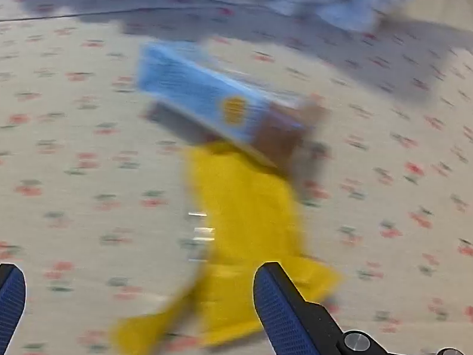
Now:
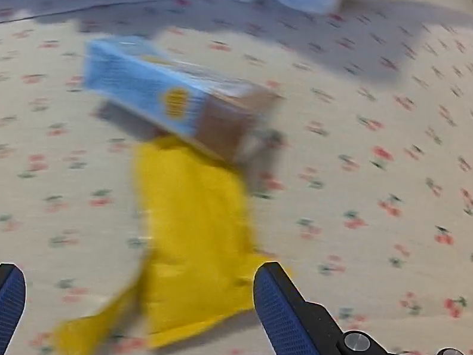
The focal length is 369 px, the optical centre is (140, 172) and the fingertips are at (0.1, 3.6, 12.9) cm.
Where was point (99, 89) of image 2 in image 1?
[153, 91]
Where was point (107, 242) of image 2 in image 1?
[160, 242]
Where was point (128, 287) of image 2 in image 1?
[184, 286]
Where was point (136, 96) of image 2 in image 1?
[194, 101]
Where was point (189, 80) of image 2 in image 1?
[246, 89]
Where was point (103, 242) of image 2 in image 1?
[155, 242]
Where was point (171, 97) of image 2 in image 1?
[229, 104]
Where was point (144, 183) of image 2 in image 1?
[197, 186]
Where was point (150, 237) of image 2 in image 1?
[204, 238]
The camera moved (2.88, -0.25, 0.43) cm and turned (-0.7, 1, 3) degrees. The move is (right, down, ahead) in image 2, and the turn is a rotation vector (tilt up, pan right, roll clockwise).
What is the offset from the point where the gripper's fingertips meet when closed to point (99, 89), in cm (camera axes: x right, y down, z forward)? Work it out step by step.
Match in image 1: (153, 91)
Lens distortion: small
With the camera's turn undone = (153, 91) rotated by (0.7, -1, -3) degrees = (142, 86)
Parallax in x = 142 - 99 = 43 px
Pixels from centre = 142 - 140 = 2 px
Depth = (focal length · move right - pixels from centre · move ahead) / parallax = (369 · 2.88 - 2 · 0.43) / 43 = (1062.72 - 0.86) / 43 = 1061.86 / 43 = 24.7 cm
Right of the camera ≈ -2.8 cm
Down from the camera ≈ -5.7 cm
Offset = (right, down, depth) - fingertips = (-2.8, -5.7, 24.7) - (0.1, 3.6, 12.9) = (-2.9, -9.3, 11.8) cm
Is that point where the fingertips would close? no
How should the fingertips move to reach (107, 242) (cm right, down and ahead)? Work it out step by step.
Match in image 1: (160, 242)
Lens distortion: small
With the camera's turn undone = (160, 242) rotated by (0.7, -1, -3) degrees = (157, 236)
Parallax in x = 157 - 107 = 50 px
Pixels from centre = 157 - 140 = 17 px
Depth = (focal length · move right - pixels from centre · move ahead) / parallax = (369 · 2.88 - 17 · 0.43) / 50 = (1062.72 - 7.31) / 50 = 1055.41 / 50 = 21.1 cm
Right of the camera = (x - centre x) · depth / focal length = (107 - 140) · 21.1 / 369 = -1.9 cm
Down from the camera = (y - centre y) · depth / focal length = (242 - 172) · 21.1 / 369 = 4.0 cm
Offset = (right, down, depth) - fingertips = (-1.9, 4.0, 21.1) - (0.1, 3.6, 12.9) = (-2.0, 0.4, 8.2) cm
Is that point where the fingertips would close? no
